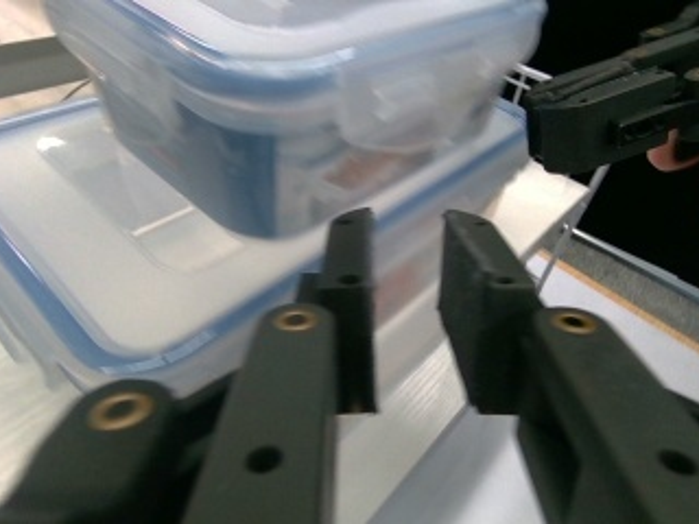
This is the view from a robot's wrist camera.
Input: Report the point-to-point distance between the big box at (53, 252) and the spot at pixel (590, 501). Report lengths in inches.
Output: 5.1in
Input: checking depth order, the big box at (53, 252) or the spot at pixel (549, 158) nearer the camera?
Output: Going with the big box at (53, 252).
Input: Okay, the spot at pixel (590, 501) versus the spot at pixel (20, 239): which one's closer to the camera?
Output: It's the spot at pixel (590, 501).
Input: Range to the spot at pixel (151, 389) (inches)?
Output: That's 2.6in.
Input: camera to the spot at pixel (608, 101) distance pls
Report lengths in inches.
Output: The spot at pixel (608, 101) sits about 5.8in away.
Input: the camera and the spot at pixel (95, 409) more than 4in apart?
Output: no
